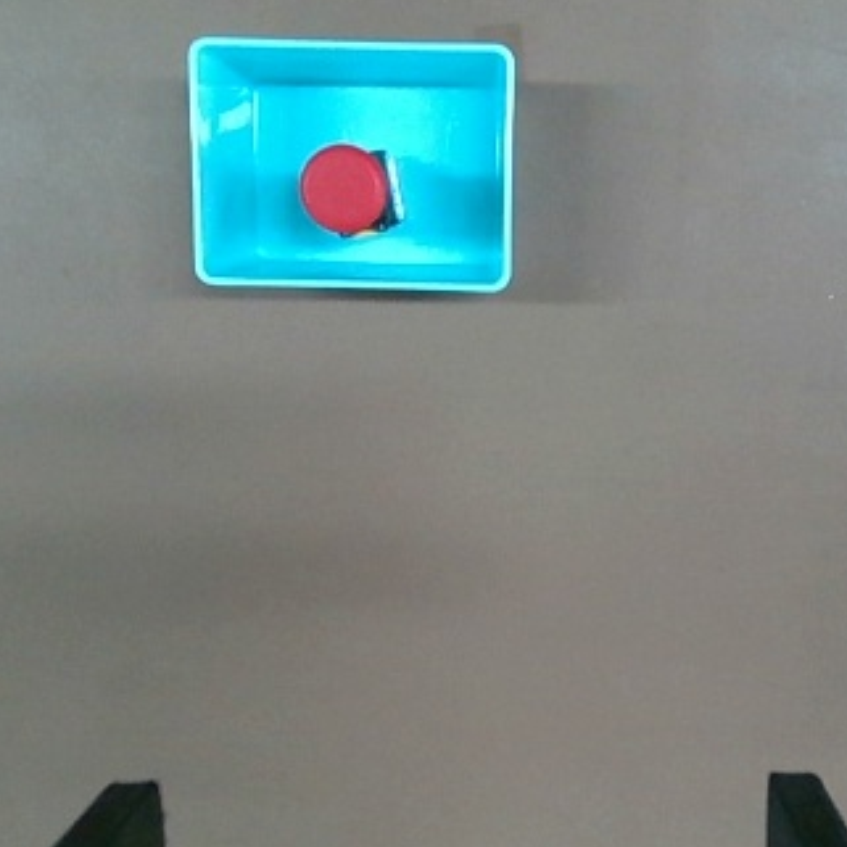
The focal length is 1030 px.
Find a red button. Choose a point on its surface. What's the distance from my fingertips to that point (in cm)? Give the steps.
Where the fingertips would meet: at (471, 801), depth ≈ 16.4 cm
Red button: at (344, 186), depth ≈ 44.7 cm
Ahead = object depth − fingertip depth = 44.7 − 16.4 = 28.3 cm
Right of the fingertips ≈ -7.4 cm
Down from the fingertips ≈ -16.3 cm
Straight-line distance = √(ahead² + right² + down²) = √(28.3² + (-7.4)² + (-16.3)²) = 33.5 cm
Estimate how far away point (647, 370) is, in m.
0.54
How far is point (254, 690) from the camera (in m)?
0.57
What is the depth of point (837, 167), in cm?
52.2
